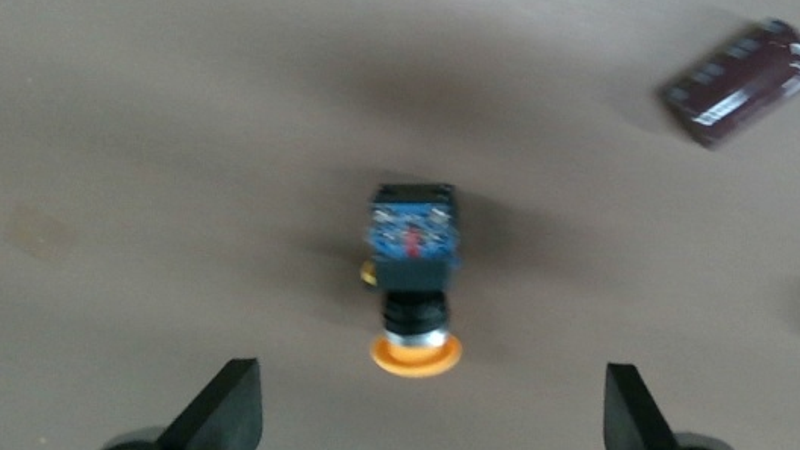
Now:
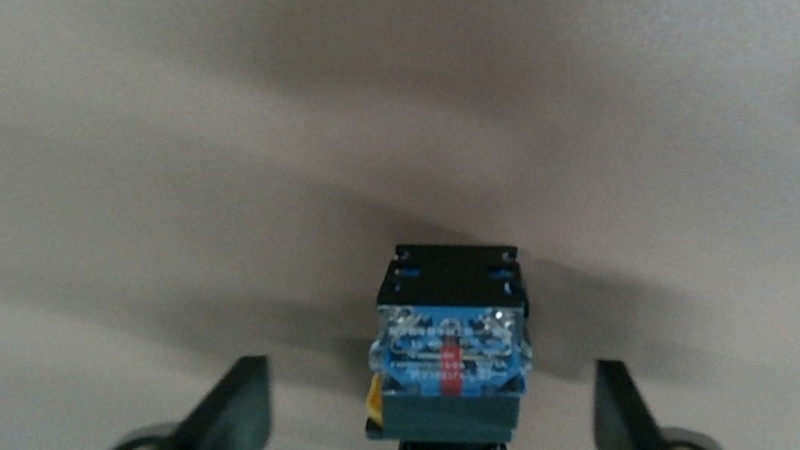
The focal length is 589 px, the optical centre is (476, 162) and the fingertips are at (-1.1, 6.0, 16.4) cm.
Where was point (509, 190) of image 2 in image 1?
[444, 149]
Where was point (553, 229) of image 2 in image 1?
[471, 174]
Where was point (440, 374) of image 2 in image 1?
[407, 246]
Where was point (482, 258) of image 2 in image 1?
[430, 187]
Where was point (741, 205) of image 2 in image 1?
[577, 154]
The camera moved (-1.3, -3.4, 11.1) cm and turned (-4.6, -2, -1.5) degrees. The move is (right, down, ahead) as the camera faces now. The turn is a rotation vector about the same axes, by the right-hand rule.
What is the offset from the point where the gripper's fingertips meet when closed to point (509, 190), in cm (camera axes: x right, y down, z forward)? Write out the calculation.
Match in image 1: (444, 149)
Lens distortion: small
With the camera's turn undone = (444, 149) rotated by (4.6, 2, 1.5) degrees = (465, 101)
Shift in y = 101 - 190 = -89 px
Pixels from centre = 101 - 162 = -61 px
Depth = (focal length * move down - pixels from centre * move ahead) / shift = (589 * (-3.4) - (-61) * 11.1) / (-89) = (-2002.6 - (-677.1)) / (-89) = -1325.5 / (-89) = 14.9 cm
Right of the camera = (x - centre x) * depth / focal length = (509 - 476) * 14.9 / 589 = 0.8 cm
Down from the camera = (y - centre y) * depth / focal length = (190 - 162) * 14.9 / 589 = 0.7 cm
From the fingertips = (right, down, depth) - fingertips = (0.8, 0.7, 14.9) - (-1.1, 6.0, 16.4) = (1.9, -5.3, -1.5) cm
Between the fingers? no
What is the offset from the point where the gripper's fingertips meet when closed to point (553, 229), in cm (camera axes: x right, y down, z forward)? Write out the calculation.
Match in image 1: (471, 174)
Lens distortion: small
With the camera's turn undone = (471, 174) rotated by (4.6, 2, 1.5) degrees = (492, 127)
Shift in y = 127 - 229 = -102 px
Pixels from centre = 127 - 162 = -35 px
Depth = (focal length * move down - pixels from centre * move ahead) / shift = (589 * (-3.4) - (-35) * 11.1) / (-102) = (-2002.6 - (-388.5)) / (-102) = -1614.1 / (-102) = 15.8 cm
Right of the camera = (x - centre x) * depth / focal length = (553 - 476) * 15.8 / 589 = 2.1 cm
Down from the camera = (y - centre y) * depth / focal length = (229 - 162) * 15.8 / 589 = 1.8 cm
From the fingertips = (right, down, depth) - fingertips = (2.1, 1.8, 15.8) - (-1.1, 6.0, 16.4) = (3.2, -4.2, -0.6) cm
Between the fingers? no
